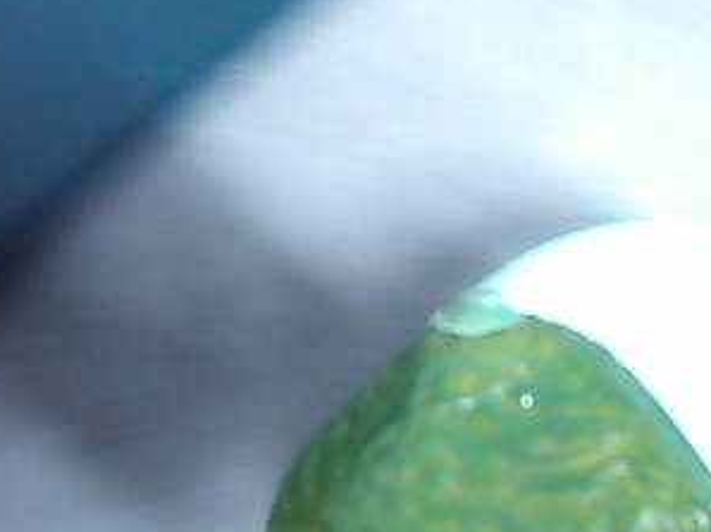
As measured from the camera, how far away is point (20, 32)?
0.913ft

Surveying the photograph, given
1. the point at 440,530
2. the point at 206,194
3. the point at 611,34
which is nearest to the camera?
the point at 440,530

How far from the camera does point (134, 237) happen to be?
26.8 cm

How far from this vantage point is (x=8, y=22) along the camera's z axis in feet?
0.915

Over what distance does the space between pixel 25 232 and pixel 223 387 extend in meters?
0.057

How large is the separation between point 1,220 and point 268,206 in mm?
59

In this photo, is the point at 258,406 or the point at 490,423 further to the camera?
the point at 258,406

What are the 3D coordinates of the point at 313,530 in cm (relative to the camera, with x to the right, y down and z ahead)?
(-0.4, 2.3, 9.6)

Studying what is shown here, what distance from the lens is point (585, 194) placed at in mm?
285

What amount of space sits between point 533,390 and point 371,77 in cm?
19.8

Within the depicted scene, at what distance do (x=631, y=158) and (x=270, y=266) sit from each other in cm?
10.1

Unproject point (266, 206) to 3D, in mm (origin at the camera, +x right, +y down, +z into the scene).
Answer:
(-21, -14, 274)

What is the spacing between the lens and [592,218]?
0.929 feet

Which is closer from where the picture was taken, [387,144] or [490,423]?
[490,423]

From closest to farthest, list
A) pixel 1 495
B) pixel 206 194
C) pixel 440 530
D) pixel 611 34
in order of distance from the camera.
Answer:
pixel 440 530, pixel 1 495, pixel 206 194, pixel 611 34

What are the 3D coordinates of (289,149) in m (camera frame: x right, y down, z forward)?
(-0.016, -0.029, 0.279)

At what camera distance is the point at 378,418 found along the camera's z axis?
10.1 cm

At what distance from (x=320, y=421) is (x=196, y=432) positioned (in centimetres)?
2.8

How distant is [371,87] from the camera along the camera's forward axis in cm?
28.6

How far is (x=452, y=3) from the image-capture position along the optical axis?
296 mm

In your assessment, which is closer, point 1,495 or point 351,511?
point 351,511

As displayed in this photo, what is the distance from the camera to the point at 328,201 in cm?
27.6

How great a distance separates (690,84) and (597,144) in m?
0.035
